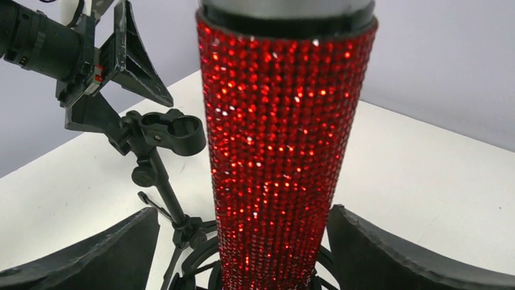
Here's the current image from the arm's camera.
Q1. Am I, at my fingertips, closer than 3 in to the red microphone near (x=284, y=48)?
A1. no

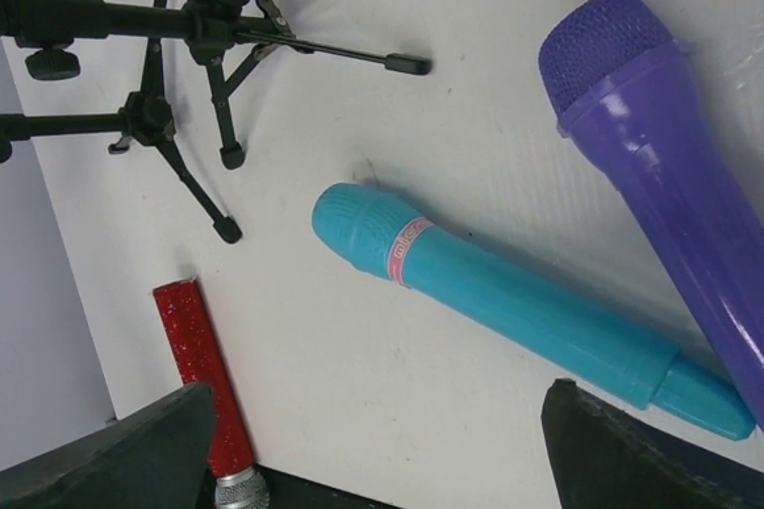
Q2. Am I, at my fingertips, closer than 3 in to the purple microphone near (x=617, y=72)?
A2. no

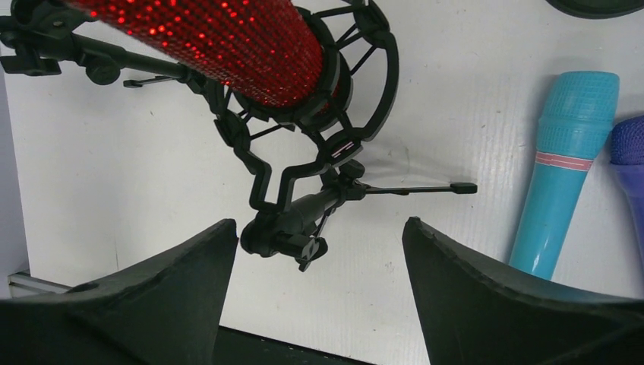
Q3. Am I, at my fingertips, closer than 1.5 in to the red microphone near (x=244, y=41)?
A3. no

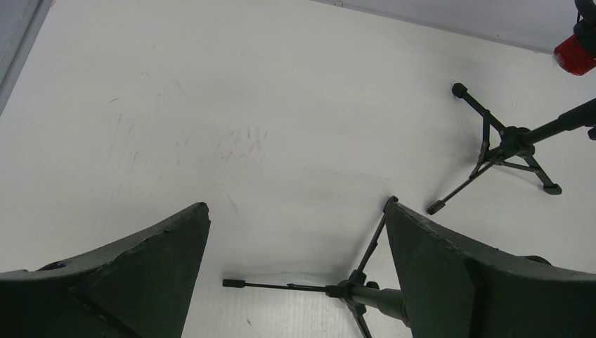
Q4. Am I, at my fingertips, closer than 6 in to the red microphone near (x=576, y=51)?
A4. no

